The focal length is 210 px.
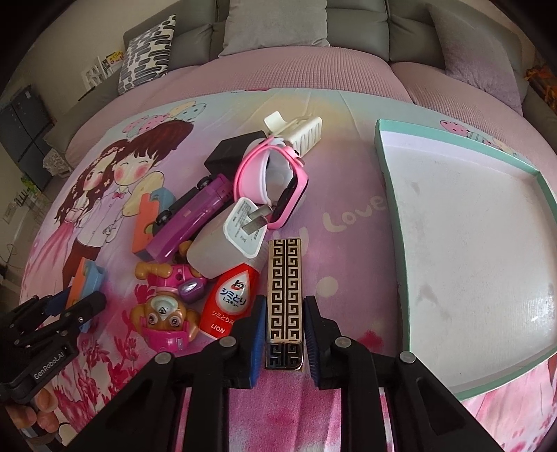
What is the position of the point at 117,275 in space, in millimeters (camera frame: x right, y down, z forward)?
(-158, 28, 160)

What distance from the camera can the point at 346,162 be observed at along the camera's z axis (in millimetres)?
184

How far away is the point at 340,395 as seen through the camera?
0.100 metres

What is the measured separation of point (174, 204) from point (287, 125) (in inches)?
5.18

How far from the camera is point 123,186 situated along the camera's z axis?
22.4 centimetres

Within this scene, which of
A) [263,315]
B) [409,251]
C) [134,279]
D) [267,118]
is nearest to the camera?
[263,315]

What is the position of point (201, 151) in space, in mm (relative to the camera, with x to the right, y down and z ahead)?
(-95, -110, 220)

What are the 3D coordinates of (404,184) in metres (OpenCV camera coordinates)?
(0.107, -0.054, 0.161)

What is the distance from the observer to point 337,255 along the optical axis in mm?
145

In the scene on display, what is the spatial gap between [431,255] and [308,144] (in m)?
0.147

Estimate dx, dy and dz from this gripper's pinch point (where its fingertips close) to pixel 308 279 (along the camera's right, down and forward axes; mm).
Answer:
(16, -14, 11)

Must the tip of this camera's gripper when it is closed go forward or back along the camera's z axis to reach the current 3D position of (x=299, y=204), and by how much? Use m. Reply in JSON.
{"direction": "forward", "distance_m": 0.040}

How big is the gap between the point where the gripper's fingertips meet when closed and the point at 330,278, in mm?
35

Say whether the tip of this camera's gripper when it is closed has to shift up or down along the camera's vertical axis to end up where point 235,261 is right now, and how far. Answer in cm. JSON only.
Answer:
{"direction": "up", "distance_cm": 2.8}

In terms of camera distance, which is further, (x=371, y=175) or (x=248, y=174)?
(x=371, y=175)

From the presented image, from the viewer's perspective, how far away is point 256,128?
0.227 metres

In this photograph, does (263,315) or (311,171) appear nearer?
(263,315)

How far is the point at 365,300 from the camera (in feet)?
0.417

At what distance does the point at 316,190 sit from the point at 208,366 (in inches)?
5.96

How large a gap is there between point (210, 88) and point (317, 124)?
0.359 m

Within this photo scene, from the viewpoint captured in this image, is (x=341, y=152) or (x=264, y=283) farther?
(x=341, y=152)

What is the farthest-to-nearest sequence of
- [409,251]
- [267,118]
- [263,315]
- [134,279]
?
[267,118] > [134,279] > [409,251] > [263,315]

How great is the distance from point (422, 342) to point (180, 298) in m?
0.159

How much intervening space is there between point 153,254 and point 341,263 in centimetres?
13.0

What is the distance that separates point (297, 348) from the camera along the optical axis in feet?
0.334

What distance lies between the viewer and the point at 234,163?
162 mm

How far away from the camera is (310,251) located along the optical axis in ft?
0.490
